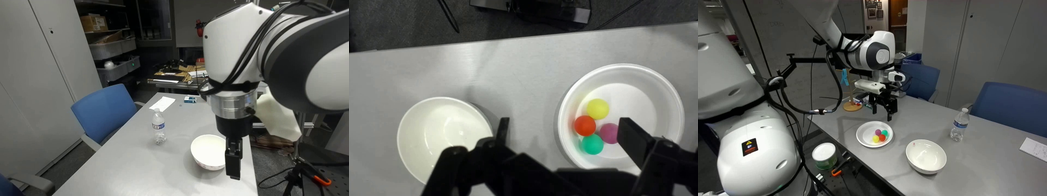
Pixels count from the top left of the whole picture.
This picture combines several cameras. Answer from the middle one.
What's the distance between the white plate @ (635,102) and the red ball @ (585,126)? Give it in m. Answer in a sentence.
=> Taking depth into account, the white plate @ (635,102) and the red ball @ (585,126) are 0.113 meters apart.
How wide must the gripper open to fit around the red ball @ (585,126)? Give it in m. Answer in a sentence.
=> A gripper closing on the red ball @ (585,126) needs an opening of about 0.039 meters.
Tell me the distance between the camera and the red ball @ (585,126). Give it in m. Answer in a sentence.
=> The picture puts the red ball @ (585,126) at a depth of 0.361 meters.
